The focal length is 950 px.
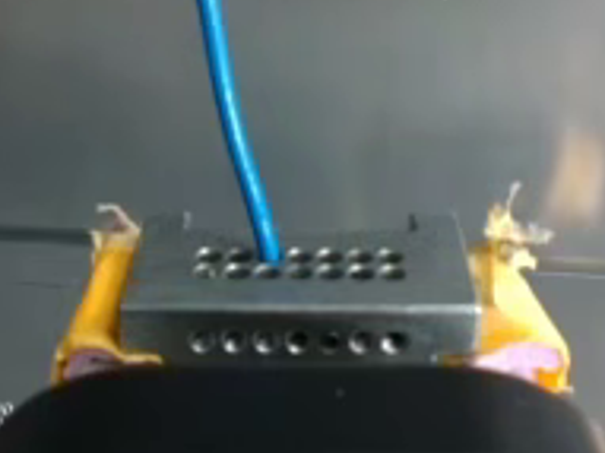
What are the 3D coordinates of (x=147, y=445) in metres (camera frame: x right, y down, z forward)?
(-0.013, 0.018, 0.078)

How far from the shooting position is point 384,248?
0.122m

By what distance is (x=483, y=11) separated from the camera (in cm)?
21.9

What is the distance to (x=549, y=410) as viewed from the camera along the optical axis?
8.4cm

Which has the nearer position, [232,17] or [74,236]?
[232,17]

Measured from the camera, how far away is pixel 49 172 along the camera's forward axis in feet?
0.856

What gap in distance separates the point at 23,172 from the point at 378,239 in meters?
0.165

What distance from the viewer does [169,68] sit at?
244mm

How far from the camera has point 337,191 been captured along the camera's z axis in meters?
0.239

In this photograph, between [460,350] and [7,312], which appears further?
[7,312]

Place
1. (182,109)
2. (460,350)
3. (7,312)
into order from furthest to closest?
(7,312) > (182,109) > (460,350)

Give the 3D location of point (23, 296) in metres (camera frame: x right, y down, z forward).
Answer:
(-0.080, 0.020, 0.272)

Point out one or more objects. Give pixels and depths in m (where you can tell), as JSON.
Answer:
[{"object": "blue cable", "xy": [223, 61]}, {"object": "connector", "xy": [302, 318], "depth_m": 0.111}]

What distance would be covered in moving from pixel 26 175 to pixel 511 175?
0.432ft

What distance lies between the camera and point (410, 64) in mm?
227

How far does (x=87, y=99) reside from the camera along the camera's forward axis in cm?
25.3

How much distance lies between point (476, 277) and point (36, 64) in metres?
0.168
